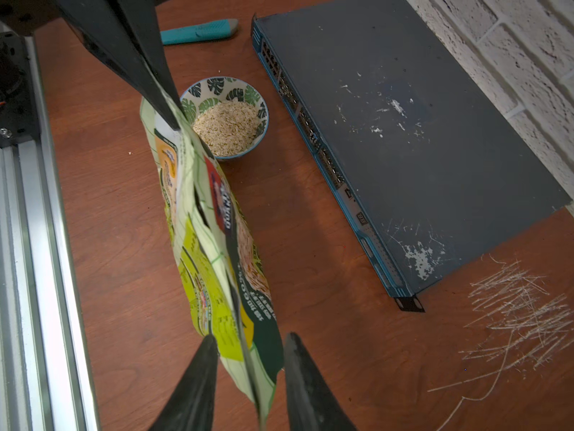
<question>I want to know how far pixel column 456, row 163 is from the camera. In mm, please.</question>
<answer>376 millimeters</answer>
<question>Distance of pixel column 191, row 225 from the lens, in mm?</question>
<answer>113 millimeters</answer>
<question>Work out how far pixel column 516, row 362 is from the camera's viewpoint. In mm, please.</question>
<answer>355 millimeters</answer>
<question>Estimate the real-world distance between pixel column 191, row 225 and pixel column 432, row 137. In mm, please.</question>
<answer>388 millimeters</answer>
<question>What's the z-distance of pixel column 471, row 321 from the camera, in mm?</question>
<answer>359 millimeters</answer>
